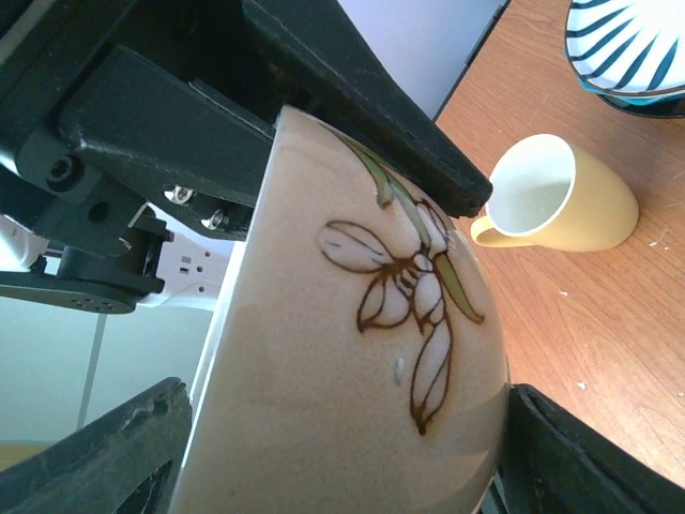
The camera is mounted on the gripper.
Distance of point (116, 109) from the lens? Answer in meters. ~0.072 m
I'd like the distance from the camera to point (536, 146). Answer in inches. ~12.7 in
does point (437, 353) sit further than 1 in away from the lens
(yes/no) yes
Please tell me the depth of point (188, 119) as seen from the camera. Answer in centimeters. ~7.4 cm
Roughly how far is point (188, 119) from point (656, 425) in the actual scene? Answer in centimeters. ~36.7 cm
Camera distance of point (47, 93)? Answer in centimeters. ~7.2 cm
